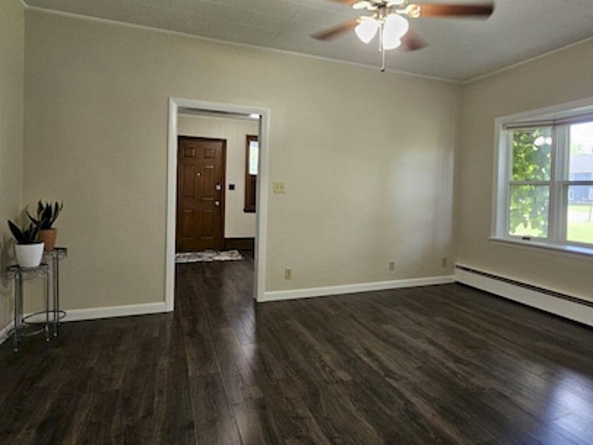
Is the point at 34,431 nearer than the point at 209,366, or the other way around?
the point at 34,431

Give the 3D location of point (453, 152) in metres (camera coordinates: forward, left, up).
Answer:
(4.85, -2.17, 0.97)

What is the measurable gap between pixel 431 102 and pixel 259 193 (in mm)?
2568

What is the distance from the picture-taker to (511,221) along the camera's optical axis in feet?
14.4

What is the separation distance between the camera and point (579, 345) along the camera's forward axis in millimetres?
2975

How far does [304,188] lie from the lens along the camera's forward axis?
426 centimetres

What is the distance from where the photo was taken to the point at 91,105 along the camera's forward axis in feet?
11.6

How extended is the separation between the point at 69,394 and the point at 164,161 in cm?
207

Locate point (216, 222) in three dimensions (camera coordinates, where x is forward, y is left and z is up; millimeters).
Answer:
(7329, 1432, 47)

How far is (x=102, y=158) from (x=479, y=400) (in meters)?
3.59

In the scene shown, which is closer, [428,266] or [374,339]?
[374,339]

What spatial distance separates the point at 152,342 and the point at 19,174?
1.82 meters

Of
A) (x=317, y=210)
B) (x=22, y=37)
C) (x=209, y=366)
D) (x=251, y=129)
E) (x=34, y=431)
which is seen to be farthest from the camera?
(x=251, y=129)

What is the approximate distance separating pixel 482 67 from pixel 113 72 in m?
3.97

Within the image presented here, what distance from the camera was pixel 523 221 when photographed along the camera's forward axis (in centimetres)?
427

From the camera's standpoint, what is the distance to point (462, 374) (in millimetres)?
2562

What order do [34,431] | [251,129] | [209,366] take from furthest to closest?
[251,129] → [209,366] → [34,431]

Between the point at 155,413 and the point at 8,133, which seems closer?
the point at 155,413

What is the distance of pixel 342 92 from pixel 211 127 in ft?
11.6

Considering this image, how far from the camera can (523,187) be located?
4.23 meters

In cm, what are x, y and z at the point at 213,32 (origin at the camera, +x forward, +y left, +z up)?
(360, 77, 185)

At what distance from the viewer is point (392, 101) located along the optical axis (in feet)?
14.7

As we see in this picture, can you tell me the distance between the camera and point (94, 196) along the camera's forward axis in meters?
3.65
